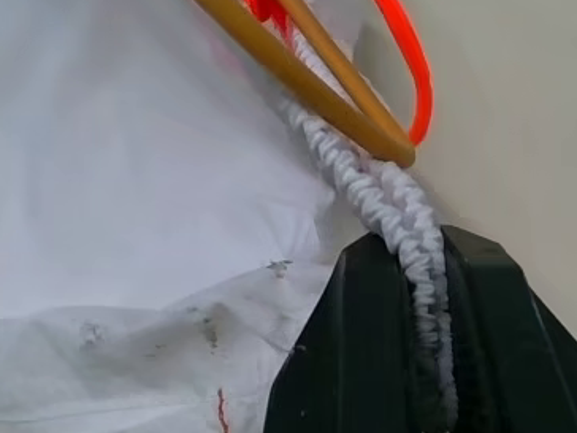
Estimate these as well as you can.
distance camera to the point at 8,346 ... 15.3 cm
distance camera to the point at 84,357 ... 13.6 cm
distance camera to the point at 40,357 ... 14.6 cm
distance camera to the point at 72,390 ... 14.2 cm
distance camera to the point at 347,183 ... 8.8 cm
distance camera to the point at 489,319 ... 6.7 cm
